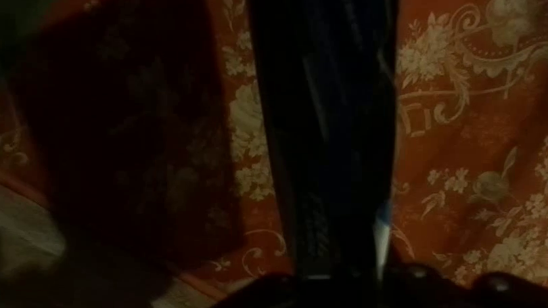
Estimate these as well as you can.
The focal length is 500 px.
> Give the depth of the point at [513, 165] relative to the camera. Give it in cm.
45.5
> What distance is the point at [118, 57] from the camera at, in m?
0.371
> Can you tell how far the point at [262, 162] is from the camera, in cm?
41.6
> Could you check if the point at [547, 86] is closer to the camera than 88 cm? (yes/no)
Yes.
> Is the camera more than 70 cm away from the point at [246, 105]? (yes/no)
No.
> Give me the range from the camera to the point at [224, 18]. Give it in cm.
37.7
